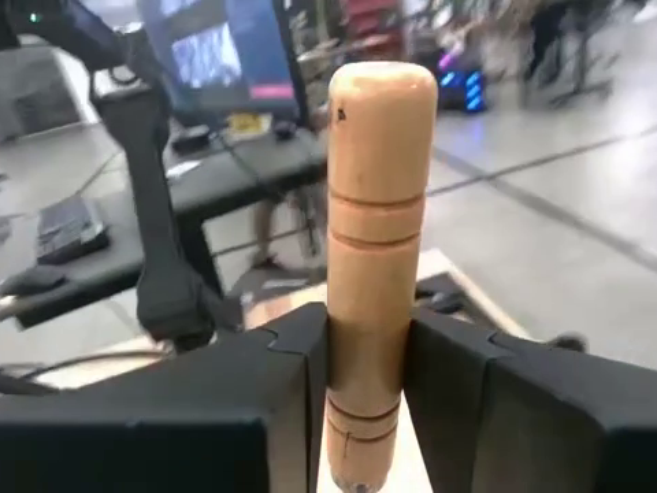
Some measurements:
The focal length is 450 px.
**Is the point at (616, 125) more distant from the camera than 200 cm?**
yes

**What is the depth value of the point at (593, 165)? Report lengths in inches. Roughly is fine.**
125 in.

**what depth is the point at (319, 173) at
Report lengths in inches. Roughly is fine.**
37 in.

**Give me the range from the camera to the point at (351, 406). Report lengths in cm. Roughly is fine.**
It's about 10 cm away.

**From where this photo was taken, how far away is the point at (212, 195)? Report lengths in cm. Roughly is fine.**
I'd say 89 cm.

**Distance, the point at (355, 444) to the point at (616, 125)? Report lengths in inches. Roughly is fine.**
Looks like 176 in.

